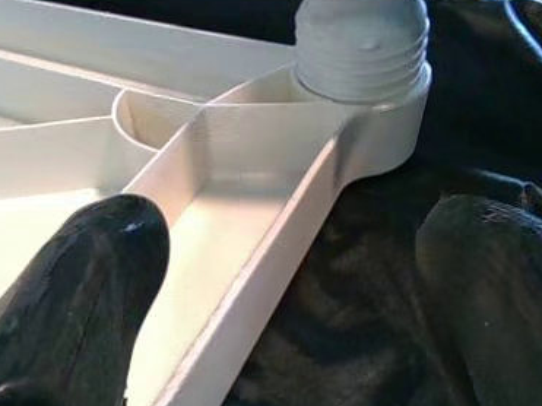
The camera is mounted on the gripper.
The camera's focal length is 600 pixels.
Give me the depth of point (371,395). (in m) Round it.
around 0.17 m
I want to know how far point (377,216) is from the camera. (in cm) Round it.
around 22 cm
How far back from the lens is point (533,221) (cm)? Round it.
around 8 cm
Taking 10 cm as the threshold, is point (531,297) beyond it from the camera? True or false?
false
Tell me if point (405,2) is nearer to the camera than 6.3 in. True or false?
false
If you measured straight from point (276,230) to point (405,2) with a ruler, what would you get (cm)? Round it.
around 9 cm
